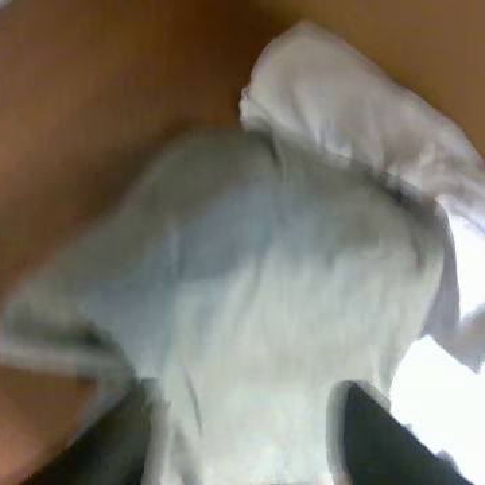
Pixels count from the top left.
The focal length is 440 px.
the fabric located at (322, 99) in-plane TCP correction ... 0.076 metres to the right, then 0.018 metres up
forward fingertip travel left to the fabric located at (322, 99) ... 0.396 metres
